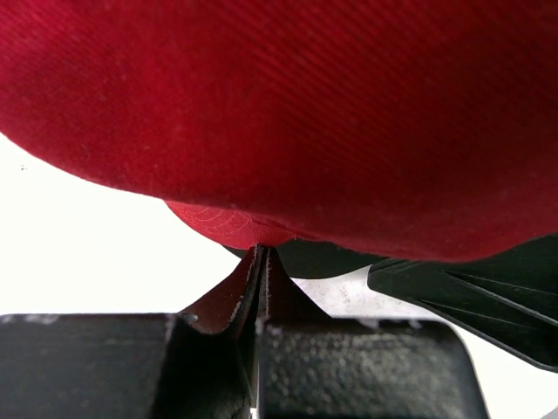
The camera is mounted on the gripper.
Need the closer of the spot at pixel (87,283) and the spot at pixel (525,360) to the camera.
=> spot at pixel (525,360)
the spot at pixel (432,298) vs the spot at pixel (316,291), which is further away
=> spot at pixel (316,291)
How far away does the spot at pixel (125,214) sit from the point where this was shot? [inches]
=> 8.8
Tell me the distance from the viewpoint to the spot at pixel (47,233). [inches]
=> 8.7
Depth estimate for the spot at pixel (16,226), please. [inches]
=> 8.7
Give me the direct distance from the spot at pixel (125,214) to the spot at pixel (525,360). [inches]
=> 8.8
